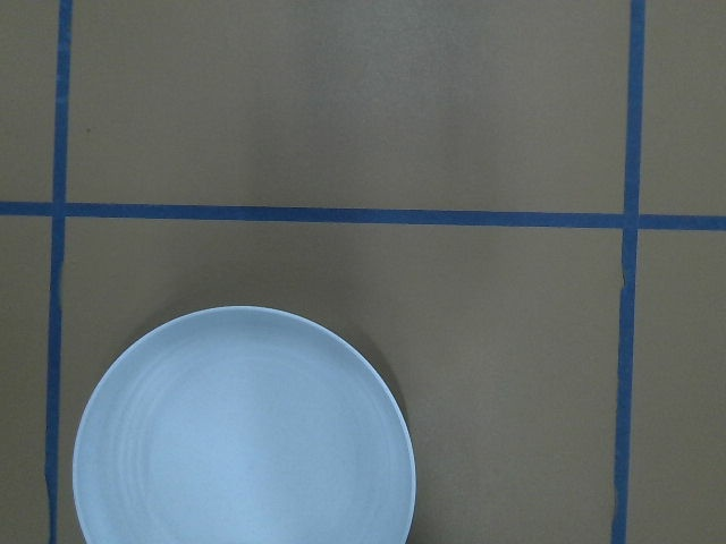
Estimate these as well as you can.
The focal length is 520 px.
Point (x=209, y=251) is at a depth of 0.378m.
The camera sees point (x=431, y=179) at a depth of 0.370m.
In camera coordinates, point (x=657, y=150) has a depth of 0.363m.
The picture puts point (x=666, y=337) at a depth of 0.364m.
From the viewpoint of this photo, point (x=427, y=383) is 0.373m away.
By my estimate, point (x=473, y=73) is 0.367m from the camera.
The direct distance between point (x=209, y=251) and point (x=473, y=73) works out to 0.226m.
